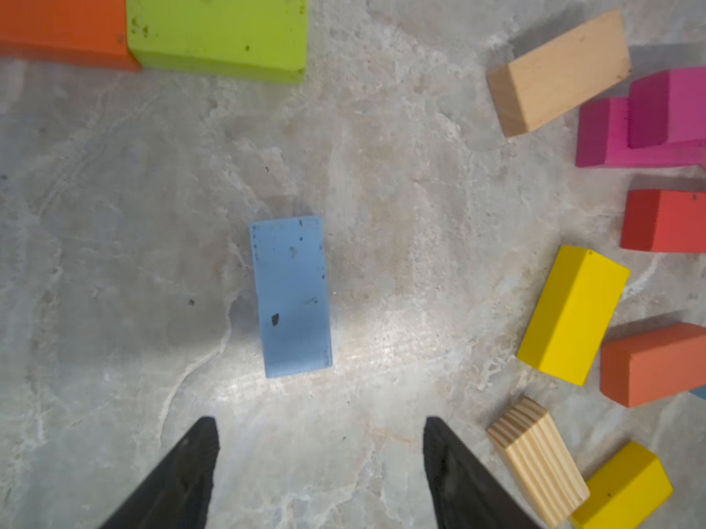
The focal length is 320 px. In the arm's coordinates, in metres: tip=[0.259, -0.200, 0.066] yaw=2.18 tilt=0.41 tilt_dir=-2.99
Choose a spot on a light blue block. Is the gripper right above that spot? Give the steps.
Light blue block: pixel (291, 298)
Going straight down, the gripper lands at: (304, 368)
Error right in the picture ~ -0.005 m
Error up in the picture ~ 0.028 m
Picture right, in the arm's axes = (cos(yaw), sin(yaw)) = (cos(2.18), sin(2.18)) = (-0.572, 0.820)
Picture up, in the arm's axes = (-sin(yaw), cos(yaw)) = (-0.820, -0.572)
Move = error right * picture right + error up * picture up = -0.005 * (-0.572, 0.820) + 0.028 * (-0.820, -0.572) = (-0.020, -0.020) m
Target = tip + move = (0.259, -0.200) + (-0.020, -0.020) = (0.239, -0.220) m
Distance to move = sqrt((-0.020)**2 + (-0.020)**2) = 0.028 m
Lined up (within 0.02 m)? 0.028 >= 0.02, so no
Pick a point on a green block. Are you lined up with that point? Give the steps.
Green block: pixel (217, 21)
Going straight down, the gripper lands at: (304, 368)
Error right in the picture ~ -0.030 m
Error up in the picture ~ 0.122 m
Picture right, in the arm's axes = (cos(yaw), sin(yaw)) = (cos(2.18), sin(2.18)) = (-0.572, 0.820)
Picture up, in the arm's axes = (-sin(yaw), cos(yaw)) = (-0.820, -0.572)
Move = error right * picture right + error up * picture up = -0.030 * (-0.572, 0.820) + 0.122 * (-0.820, -0.572) = (-0.083, -0.094) m
Target = tip + move = (0.259, -0.200) + (-0.083, -0.094) = (0.176, -0.294) m
Distance to move = sqrt((-0.083)**2 + (-0.094)**2) = 0.125 m
Lined up (within 0.02 m)? 0.125 >= 0.02, so no
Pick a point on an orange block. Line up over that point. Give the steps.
Orange block: pixel (18, 4)
Going straight down, the gripper lands at: (304, 368)
Error right in the picture ~ -0.091 m
Error up in the picture ~ 0.122 m
Picture right, in the arm's axes = (cos(yaw), sin(yaw)) = (cos(2.18), sin(2.18)) = (-0.572, 0.820)
Picture up, in the arm's axes = (-sin(yaw), cos(yaw)) = (-0.820, -0.572)
Move = error right * picture right + error up * picture up = -0.091 * (-0.572, 0.820) + 0.122 * (-0.820, -0.572) = (-0.048, -0.144) m
Target = tip + move = (0.259, -0.200) + (-0.048, -0.144) = (0.211, -0.344) m
Distance to move = sqrt((-0.048)**2 + (-0.144)**2) = 0.152 m
Already lined up (within 0.02 m)? 0.152 >= 0.02, so no
